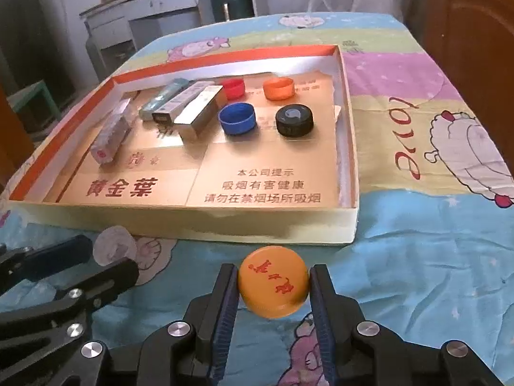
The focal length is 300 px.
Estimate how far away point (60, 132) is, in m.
0.26
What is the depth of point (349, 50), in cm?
35.8
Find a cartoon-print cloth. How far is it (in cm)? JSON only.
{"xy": [448, 242], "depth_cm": 15.2}
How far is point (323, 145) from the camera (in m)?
0.22
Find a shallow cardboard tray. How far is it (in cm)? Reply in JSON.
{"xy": [186, 225], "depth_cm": 16.5}
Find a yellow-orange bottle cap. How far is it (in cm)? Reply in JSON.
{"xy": [273, 281], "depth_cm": 11.5}
